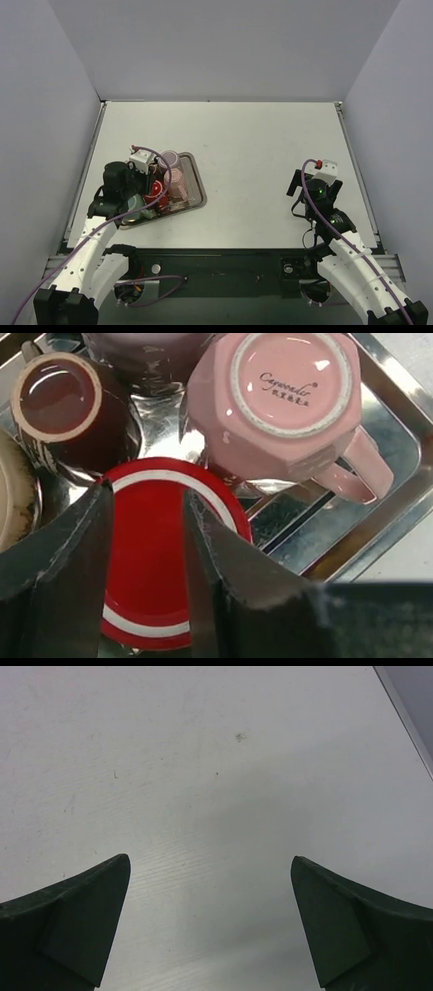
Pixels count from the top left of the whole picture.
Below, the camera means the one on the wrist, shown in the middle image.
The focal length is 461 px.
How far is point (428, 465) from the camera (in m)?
0.276
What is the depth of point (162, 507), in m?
0.195
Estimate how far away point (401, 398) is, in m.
0.281
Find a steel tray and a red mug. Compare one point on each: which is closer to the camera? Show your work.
Steel tray: pixel (418, 432), depth ≈ 27.9 cm
Red mug: pixel (145, 561), depth ≈ 19.1 cm
Comparison: 19.1 < 27.9
Answer: red mug
